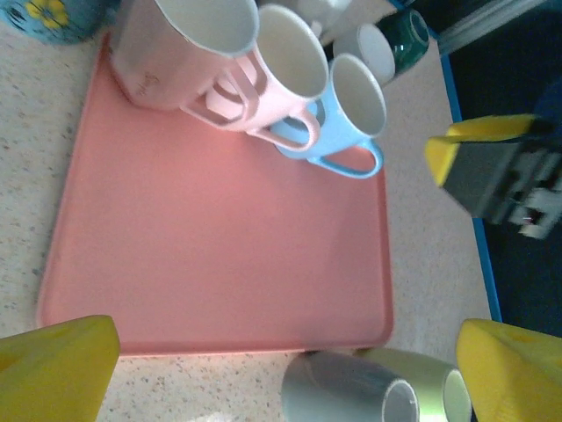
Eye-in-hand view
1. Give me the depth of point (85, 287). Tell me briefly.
The range from the camera to point (85, 287) is 9.3 in.
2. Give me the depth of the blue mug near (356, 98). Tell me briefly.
The range from the camera to the blue mug near (356, 98) is 13.7 in.
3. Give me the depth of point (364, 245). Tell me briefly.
The range from the camera to point (364, 245) is 17.5 in.
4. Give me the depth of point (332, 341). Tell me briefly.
The range from the camera to point (332, 341) is 14.6 in.
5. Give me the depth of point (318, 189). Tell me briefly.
The range from the camera to point (318, 189) is 16.2 in.
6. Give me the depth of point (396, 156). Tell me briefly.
The range from the camera to point (396, 156) is 21.8 in.
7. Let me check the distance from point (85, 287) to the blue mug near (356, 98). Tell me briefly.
Straight-line distance, point (85, 287) to the blue mug near (356, 98): 11.5 in.
